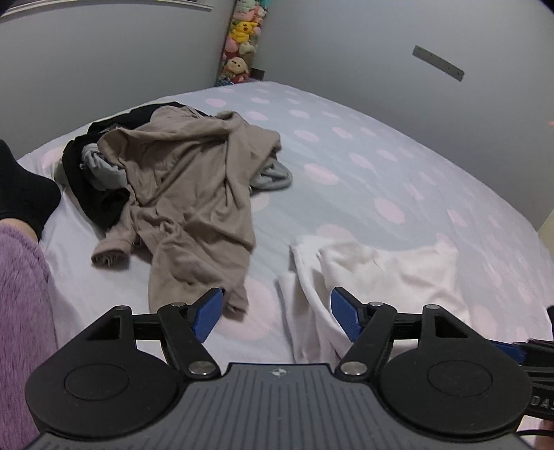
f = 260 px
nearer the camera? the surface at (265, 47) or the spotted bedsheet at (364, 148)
The spotted bedsheet at (364, 148)
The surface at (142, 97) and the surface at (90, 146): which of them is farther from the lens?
The surface at (142, 97)
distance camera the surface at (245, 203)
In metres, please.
0.30 m
